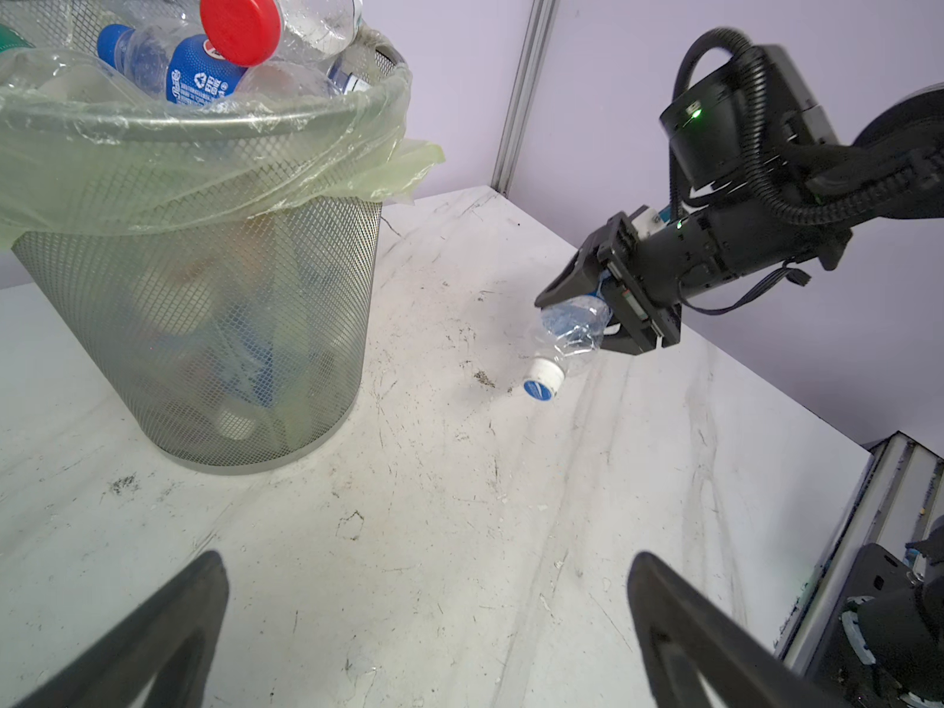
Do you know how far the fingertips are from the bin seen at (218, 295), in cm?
It measures 19.0 cm.
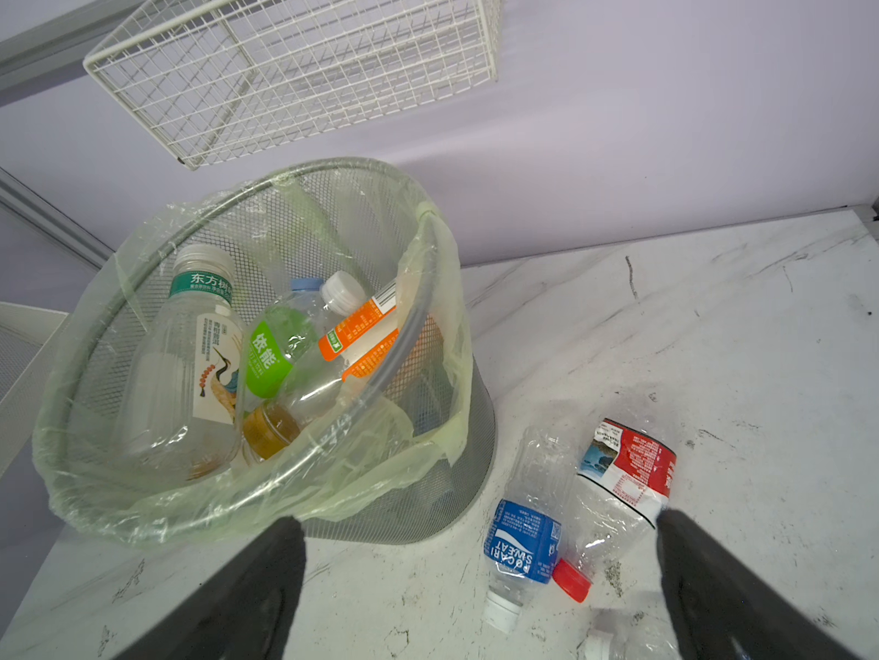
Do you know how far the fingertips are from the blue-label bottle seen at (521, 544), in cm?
It measures 26.1 cm.
